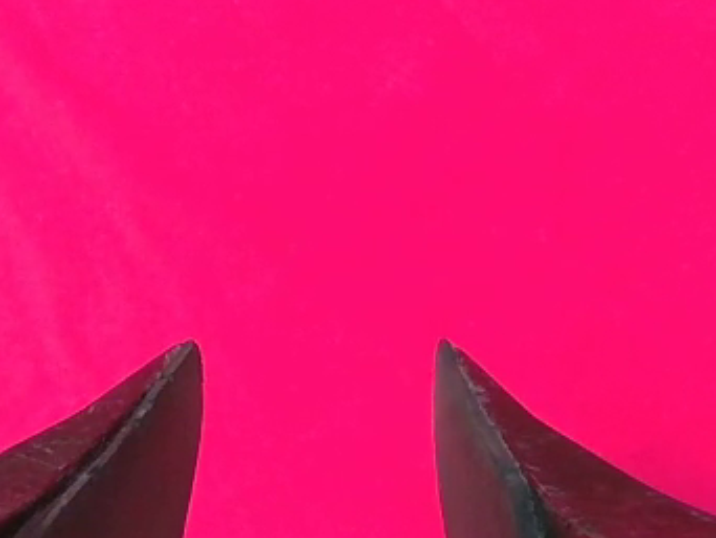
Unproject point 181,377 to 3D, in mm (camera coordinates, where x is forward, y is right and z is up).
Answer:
(130, -28, -17)

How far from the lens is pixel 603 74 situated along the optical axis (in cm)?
25.8

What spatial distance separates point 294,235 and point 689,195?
12.9cm

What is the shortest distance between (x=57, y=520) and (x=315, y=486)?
22.1 cm

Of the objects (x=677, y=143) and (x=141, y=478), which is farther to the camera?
(x=677, y=143)

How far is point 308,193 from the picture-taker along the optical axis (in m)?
0.287

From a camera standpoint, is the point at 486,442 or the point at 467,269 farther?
the point at 467,269

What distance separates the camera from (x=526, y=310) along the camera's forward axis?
269 millimetres

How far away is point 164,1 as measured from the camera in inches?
11.70

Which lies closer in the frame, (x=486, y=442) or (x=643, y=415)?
(x=486, y=442)

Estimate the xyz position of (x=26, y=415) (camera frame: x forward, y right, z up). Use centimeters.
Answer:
(32.1, -13.1, -5.8)

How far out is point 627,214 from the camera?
0.848 ft

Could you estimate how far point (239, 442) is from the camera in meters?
0.298

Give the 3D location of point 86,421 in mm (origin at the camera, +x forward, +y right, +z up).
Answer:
(104, -34, -19)

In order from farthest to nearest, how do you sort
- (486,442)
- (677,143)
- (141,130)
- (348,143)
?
(141,130), (348,143), (677,143), (486,442)

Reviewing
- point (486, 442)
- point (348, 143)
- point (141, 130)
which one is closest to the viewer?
point (486, 442)

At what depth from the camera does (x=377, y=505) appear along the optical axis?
0.935 ft

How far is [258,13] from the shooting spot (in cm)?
28.8

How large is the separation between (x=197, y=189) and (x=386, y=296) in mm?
79

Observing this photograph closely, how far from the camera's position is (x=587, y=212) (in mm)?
262

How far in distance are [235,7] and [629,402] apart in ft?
0.619

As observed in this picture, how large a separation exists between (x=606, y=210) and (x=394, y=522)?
0.414 ft

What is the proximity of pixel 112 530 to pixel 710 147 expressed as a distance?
0.715 ft
